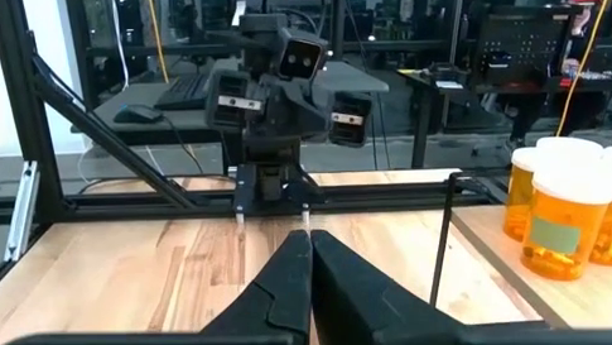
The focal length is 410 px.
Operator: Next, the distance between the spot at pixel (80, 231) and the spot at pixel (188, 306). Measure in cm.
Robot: Roughly 26.4 cm.
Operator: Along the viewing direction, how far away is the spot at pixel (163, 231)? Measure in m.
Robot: Close to 0.608 m.
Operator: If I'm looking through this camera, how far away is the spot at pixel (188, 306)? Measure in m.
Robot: The depth is 0.458 m.
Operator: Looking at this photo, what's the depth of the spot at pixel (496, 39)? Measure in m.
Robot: It's roughly 2.100 m from the lens.
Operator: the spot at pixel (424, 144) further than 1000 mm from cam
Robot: yes
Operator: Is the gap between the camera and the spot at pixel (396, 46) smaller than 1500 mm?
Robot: no
